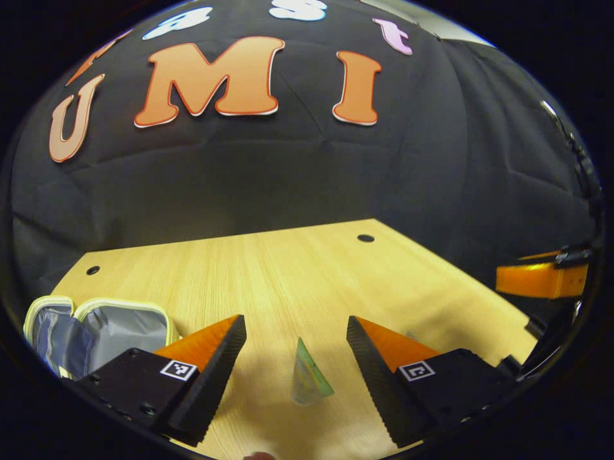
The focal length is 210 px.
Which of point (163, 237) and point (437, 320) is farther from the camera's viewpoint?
point (163, 237)

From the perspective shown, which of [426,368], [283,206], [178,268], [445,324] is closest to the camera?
[426,368]

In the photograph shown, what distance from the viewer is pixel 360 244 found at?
0.590 metres

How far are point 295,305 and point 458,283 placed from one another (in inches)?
15.95

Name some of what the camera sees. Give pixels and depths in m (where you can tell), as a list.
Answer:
- wooden table (304, 268): 0.463 m
- green skin care sachet (307, 377): 0.202 m
- small suitcase (106, 329)

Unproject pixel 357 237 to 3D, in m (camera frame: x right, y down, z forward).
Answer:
(0.159, 0.026, 0.631)

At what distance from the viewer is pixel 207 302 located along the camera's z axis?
33.1 cm

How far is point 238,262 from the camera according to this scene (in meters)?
0.471

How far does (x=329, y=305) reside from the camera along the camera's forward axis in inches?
13.77

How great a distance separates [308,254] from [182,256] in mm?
343

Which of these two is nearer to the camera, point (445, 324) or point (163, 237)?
point (445, 324)

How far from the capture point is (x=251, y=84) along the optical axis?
375 mm

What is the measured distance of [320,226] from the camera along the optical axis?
70.8 cm

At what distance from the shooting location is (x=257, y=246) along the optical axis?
21.72 inches

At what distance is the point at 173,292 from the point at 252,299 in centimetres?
17.3

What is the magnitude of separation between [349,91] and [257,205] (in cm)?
50.2

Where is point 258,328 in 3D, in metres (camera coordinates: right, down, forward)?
(-0.076, 0.180, 0.289)

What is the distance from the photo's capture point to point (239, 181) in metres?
0.540
